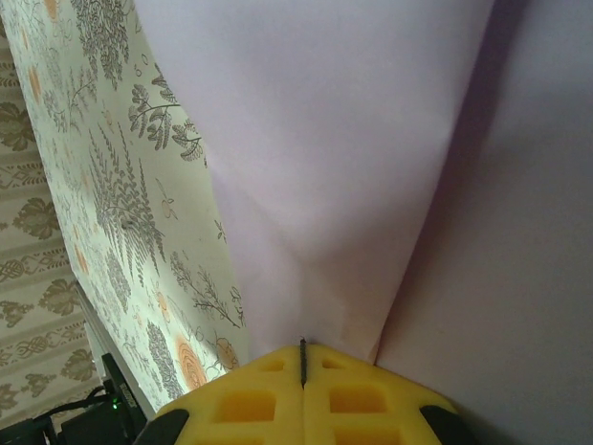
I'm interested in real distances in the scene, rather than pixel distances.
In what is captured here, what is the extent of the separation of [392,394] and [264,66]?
0.229ft

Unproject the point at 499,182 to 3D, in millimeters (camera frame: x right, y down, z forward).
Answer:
(27, -5, 49)

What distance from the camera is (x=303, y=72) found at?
0.235 feet

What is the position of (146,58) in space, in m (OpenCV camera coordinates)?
(-0.054, -0.059, 0.134)

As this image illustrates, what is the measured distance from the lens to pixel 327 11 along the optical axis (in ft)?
0.209

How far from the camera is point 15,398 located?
0.624m

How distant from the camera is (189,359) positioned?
0.188 meters

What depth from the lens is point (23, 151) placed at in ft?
1.821

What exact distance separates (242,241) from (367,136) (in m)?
0.056

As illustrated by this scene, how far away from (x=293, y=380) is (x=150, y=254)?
0.477 ft

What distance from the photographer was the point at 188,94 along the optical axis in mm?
107

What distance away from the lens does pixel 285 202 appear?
87 millimetres

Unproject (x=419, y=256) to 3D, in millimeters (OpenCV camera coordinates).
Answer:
(21, 6, 63)

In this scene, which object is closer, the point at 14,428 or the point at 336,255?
the point at 336,255

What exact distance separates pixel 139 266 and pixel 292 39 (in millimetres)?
189

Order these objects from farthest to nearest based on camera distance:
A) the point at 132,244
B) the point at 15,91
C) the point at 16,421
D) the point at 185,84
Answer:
1. the point at 16,421
2. the point at 15,91
3. the point at 132,244
4. the point at 185,84

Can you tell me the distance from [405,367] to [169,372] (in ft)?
0.663

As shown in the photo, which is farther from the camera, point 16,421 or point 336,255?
point 16,421

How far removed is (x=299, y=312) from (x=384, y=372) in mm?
27

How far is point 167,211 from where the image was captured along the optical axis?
15.8 cm

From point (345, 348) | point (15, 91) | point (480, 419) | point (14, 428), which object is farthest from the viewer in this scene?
point (15, 91)

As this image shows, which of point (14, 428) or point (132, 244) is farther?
point (14, 428)

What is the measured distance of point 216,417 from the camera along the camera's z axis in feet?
0.207
